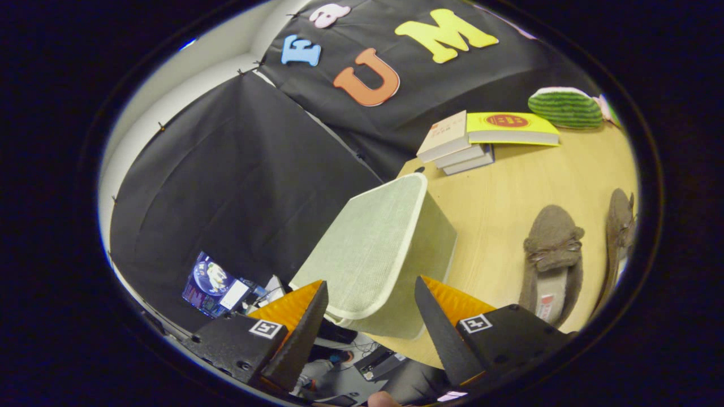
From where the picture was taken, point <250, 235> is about 0.863 m away.
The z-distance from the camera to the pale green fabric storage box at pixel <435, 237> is 0.298 m.
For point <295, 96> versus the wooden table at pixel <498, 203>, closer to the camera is the wooden table at pixel <498, 203>.
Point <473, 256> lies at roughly 0.291 m from the camera.
